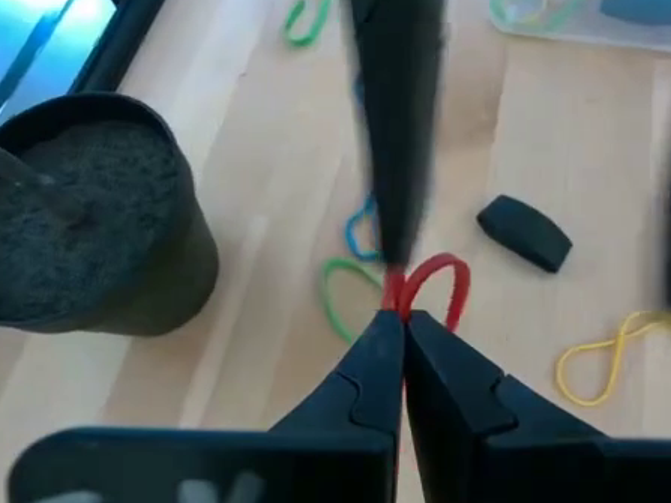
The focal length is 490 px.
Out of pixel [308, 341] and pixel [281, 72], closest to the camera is pixel [308, 341].
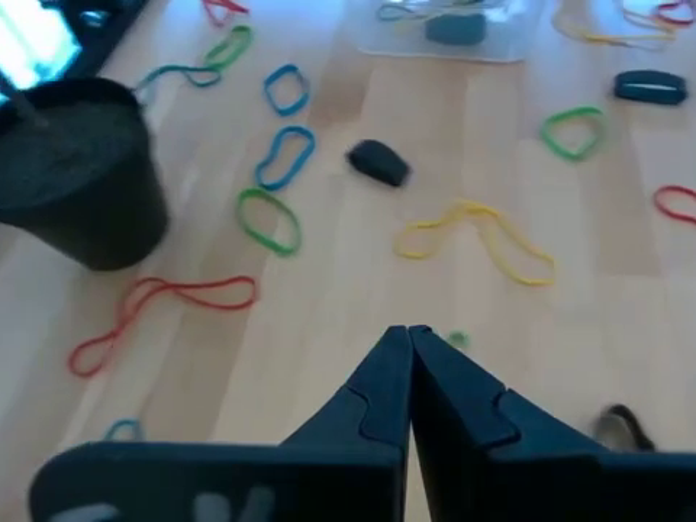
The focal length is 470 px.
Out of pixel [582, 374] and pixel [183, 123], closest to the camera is pixel [582, 374].
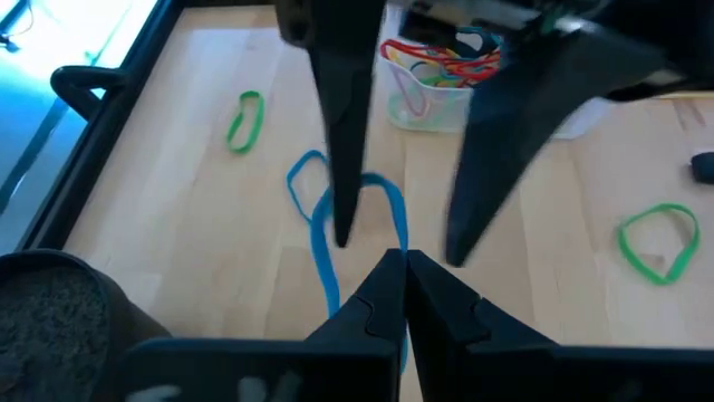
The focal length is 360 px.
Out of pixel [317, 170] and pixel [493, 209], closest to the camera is pixel [493, 209].
